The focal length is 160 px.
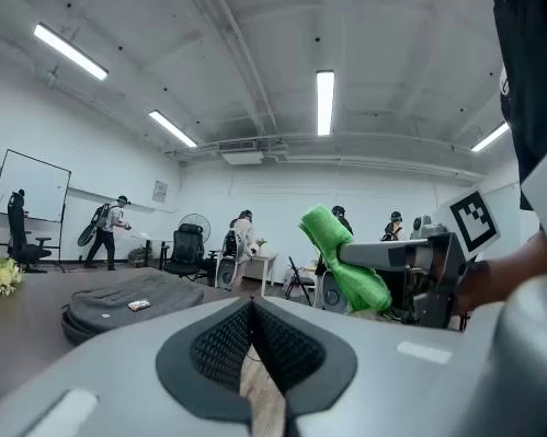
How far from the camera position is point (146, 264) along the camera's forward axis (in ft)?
9.249

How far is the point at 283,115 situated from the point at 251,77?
3.394ft

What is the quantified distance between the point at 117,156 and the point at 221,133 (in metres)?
2.384

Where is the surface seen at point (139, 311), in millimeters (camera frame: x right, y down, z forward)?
(-404, 296, 373)

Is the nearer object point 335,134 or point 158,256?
point 335,134

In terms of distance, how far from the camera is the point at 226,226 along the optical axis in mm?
3906

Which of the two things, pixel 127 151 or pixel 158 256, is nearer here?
pixel 127 151

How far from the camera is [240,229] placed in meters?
2.332

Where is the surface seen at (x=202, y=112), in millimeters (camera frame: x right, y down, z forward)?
(-1351, -2128, 2741)

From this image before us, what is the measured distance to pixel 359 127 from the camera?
123.10 inches

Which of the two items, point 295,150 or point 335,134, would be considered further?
point 295,150

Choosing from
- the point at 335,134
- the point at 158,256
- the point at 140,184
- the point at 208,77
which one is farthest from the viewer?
the point at 158,256

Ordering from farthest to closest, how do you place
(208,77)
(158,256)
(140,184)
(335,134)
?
1. (158,256)
2. (140,184)
3. (335,134)
4. (208,77)

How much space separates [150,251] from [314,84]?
4846 millimetres

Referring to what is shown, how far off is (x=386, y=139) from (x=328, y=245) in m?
4.483

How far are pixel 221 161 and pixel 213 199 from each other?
109.8 cm

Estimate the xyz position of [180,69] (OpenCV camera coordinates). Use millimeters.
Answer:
(-1320, -2287, 1733)

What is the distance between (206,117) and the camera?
2908 mm

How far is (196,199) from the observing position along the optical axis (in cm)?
416.5

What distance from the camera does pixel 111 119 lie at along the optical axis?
2096mm

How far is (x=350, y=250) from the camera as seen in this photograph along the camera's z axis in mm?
185

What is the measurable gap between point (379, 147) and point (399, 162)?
86.7cm

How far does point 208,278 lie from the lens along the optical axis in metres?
3.142
